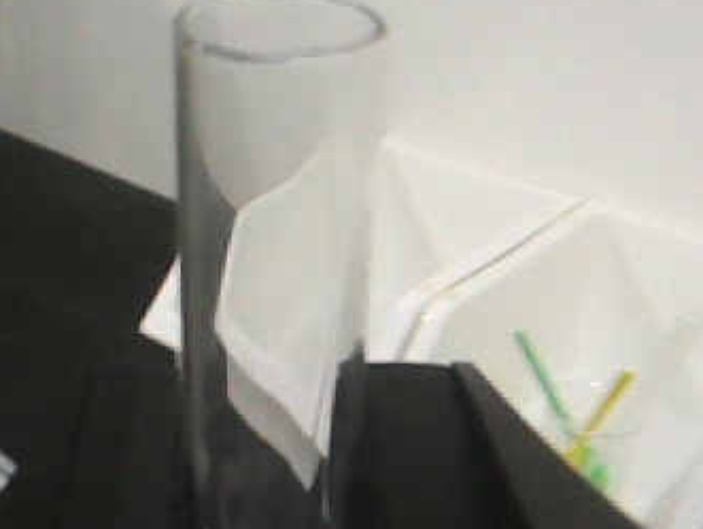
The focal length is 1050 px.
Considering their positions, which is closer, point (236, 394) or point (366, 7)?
point (236, 394)

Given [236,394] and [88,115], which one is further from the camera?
[88,115]

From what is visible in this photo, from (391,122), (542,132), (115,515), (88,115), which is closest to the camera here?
(115,515)

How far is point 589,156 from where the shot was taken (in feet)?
2.208

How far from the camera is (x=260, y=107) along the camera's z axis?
9.0 cm

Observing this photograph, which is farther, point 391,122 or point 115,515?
point 391,122

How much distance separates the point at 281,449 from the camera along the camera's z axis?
3.91 inches

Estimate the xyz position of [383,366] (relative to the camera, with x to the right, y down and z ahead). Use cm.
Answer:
(0.3, 1.0, 11.0)

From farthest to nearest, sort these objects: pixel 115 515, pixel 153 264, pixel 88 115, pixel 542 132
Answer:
pixel 88 115 → pixel 153 264 → pixel 542 132 → pixel 115 515

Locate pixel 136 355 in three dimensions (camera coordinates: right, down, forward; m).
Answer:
(-0.144, 0.061, 0.704)

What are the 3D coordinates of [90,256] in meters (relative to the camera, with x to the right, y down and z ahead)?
(-0.209, -0.006, 0.833)

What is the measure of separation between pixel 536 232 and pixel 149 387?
55.7cm

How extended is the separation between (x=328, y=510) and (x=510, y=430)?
1.8cm

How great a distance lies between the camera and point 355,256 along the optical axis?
0.100 m

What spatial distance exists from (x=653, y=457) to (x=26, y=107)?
0.664 m

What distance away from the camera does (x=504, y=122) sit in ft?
2.298

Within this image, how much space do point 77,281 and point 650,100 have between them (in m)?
0.430

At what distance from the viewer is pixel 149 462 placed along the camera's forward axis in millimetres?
96

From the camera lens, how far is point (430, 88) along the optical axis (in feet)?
2.376

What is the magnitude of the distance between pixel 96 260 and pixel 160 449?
0.752 m

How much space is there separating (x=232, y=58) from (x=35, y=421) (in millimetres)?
583

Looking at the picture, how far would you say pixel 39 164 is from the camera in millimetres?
990

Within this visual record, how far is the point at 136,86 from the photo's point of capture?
0.903 m
